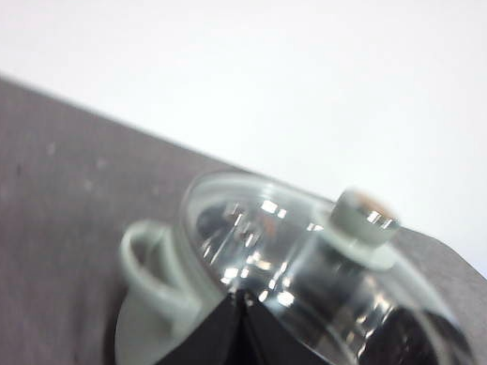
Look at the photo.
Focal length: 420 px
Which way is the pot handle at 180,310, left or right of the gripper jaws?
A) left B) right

A)

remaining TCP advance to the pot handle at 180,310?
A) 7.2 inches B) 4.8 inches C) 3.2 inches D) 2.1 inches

C)

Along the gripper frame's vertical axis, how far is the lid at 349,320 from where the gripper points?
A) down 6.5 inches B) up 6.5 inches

A)

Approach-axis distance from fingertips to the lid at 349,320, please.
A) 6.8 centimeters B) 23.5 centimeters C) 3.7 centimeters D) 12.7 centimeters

B)

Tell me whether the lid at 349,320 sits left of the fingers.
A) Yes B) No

B)

